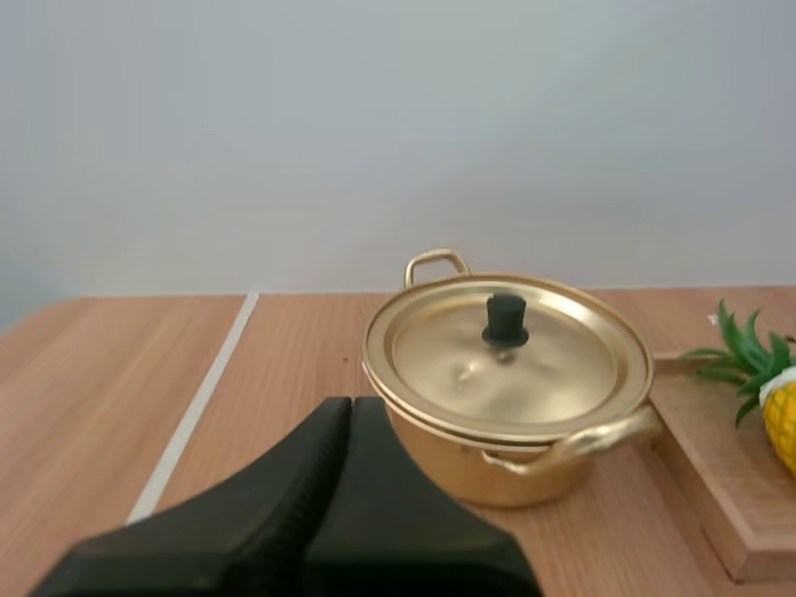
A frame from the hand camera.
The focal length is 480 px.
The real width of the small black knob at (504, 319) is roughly 0.8 inches.
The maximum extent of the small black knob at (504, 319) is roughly 1.2 inches.
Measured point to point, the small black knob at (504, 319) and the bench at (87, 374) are 13.3 inches apart.
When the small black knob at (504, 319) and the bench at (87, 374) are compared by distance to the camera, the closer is the small black knob.
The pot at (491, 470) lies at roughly 9.7 inches from the camera.
